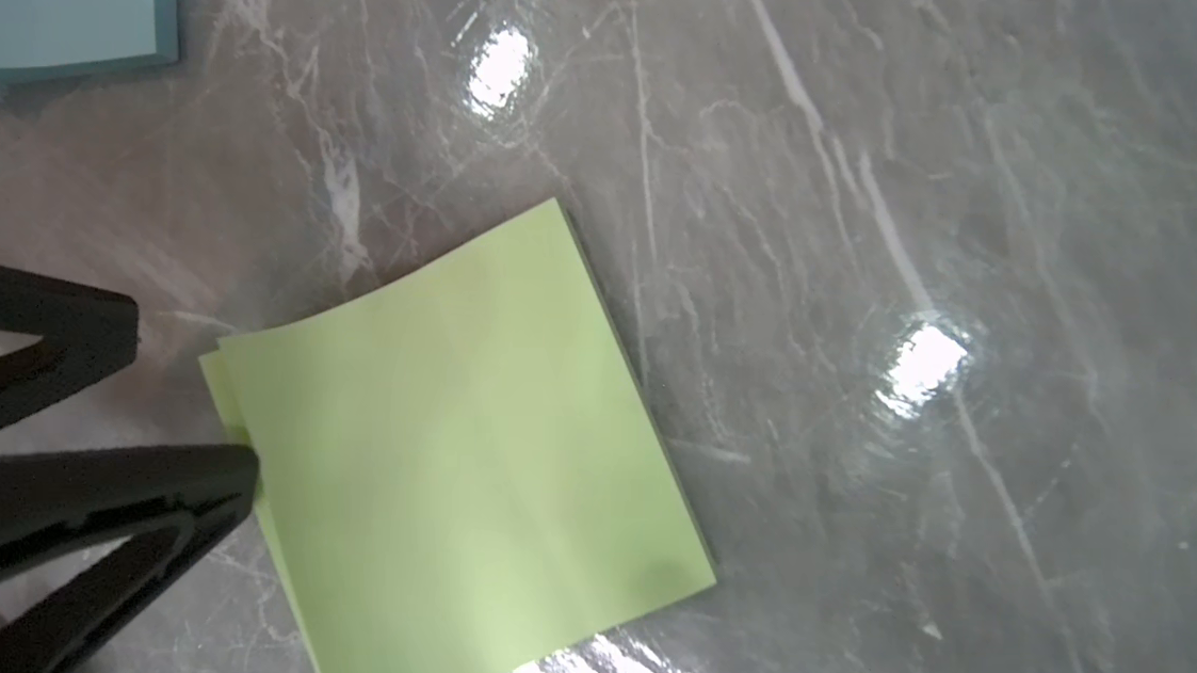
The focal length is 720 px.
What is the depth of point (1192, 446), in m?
0.132
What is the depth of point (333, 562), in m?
0.151
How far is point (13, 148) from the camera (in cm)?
17.4
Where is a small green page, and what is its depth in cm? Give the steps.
Location: (472, 510)
Endpoints: (272, 550), (640, 396)
Span in the image = √((640 − 272)² + (550 − 396)²) = 399 px
Physical span ≈ 8.4 cm
Depth = focal length × physical span ÷ span in the image = 720 × 8.4 ÷ 399 = 15.2 cm
